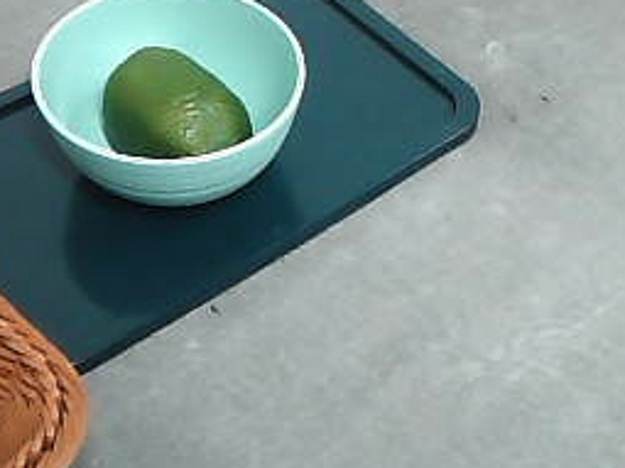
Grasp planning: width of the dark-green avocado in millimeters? around 63 mm
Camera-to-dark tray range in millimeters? around 555 mm
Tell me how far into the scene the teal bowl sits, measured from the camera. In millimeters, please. around 519 mm
